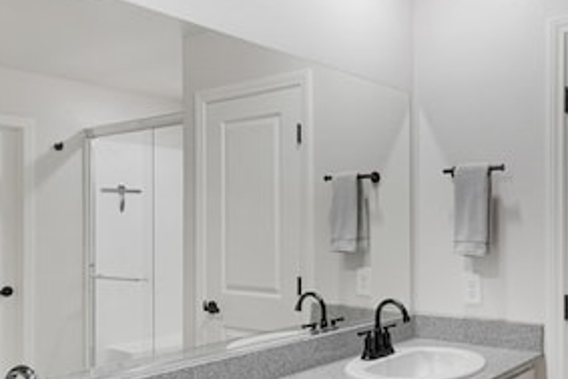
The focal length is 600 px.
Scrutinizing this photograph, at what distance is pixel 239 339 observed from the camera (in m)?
1.96

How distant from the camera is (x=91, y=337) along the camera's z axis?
1676 mm

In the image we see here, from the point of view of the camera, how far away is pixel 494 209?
2.26 m

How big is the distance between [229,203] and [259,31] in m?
0.57

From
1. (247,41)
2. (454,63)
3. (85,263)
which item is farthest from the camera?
(454,63)

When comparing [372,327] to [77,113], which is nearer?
[77,113]

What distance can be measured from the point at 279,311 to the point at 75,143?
2.74 ft

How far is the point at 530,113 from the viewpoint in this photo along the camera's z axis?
2173mm

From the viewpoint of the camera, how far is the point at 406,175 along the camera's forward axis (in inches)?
99.4

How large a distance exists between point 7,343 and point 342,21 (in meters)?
1.53

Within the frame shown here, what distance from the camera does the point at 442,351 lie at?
221 cm

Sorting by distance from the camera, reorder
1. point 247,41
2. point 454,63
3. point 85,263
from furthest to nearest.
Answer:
1. point 454,63
2. point 247,41
3. point 85,263

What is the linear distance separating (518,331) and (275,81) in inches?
50.7

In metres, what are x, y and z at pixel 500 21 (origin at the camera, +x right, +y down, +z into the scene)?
(0.86, -0.67, 2.30)

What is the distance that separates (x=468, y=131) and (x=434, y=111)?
19 centimetres

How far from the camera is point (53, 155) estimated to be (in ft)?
5.39

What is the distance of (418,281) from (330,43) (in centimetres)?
104

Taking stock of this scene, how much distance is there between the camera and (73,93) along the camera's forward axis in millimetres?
1697

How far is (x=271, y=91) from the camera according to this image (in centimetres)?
208

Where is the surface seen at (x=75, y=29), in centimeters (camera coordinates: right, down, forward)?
(-49, -40, 167)

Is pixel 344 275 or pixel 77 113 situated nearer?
pixel 77 113

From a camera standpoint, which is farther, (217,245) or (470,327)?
(470,327)

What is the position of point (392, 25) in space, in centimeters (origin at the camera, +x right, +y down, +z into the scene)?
(47, -70, 254)
